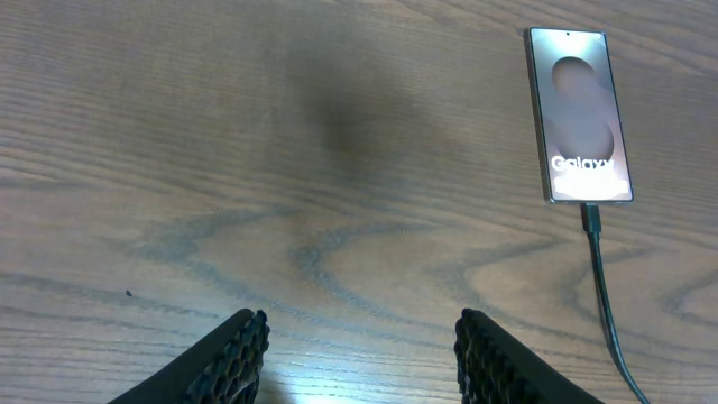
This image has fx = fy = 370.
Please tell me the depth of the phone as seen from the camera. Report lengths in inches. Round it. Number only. 12
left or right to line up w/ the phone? right
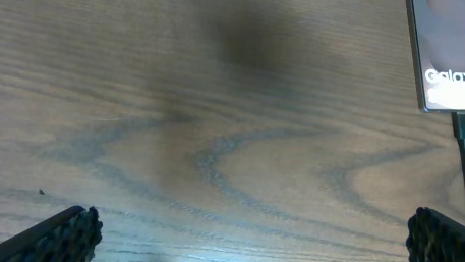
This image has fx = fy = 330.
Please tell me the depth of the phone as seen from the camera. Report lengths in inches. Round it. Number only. 12
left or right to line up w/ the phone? right
